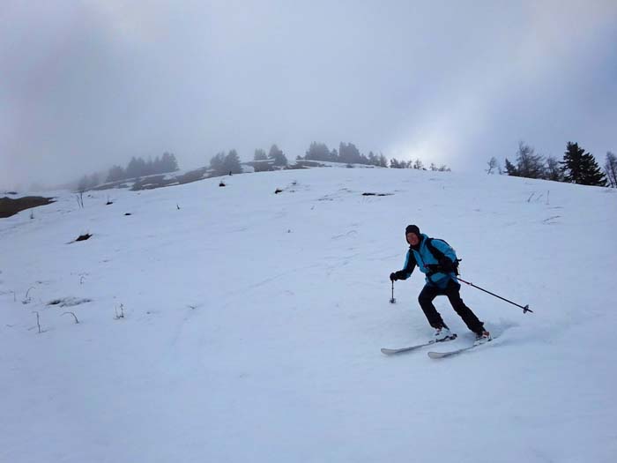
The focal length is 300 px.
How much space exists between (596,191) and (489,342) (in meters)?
15.6

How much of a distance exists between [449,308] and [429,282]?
4.76 ft

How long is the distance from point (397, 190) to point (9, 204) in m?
50.6

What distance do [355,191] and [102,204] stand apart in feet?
63.3

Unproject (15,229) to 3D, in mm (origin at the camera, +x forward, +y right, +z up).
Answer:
(19156, -18783, 113)

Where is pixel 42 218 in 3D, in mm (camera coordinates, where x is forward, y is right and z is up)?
(21891, -19463, 968)

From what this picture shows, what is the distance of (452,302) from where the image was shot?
527 cm

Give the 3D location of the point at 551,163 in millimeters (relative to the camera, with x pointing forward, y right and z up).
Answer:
(61688, 50117, 14007)

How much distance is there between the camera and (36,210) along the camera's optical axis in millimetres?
26719

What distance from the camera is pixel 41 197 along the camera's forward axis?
46375mm

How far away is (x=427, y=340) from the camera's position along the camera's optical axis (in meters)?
5.28

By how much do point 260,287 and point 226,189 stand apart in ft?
50.6

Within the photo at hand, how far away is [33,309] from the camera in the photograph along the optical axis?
7.70 metres

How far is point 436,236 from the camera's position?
11617 mm

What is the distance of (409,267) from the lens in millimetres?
6004

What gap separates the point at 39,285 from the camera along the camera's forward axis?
30.8 ft

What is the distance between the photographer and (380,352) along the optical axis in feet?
16.5
